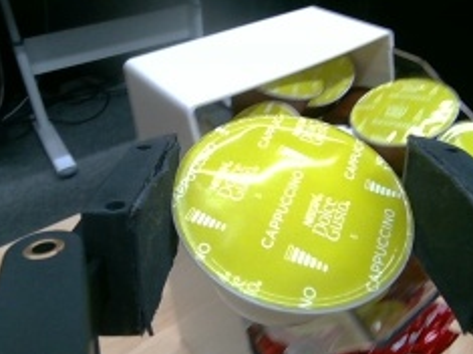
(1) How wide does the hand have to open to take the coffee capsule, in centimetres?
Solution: roughly 4.9 centimetres
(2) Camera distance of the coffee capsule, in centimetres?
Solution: roughly 8.8 centimetres
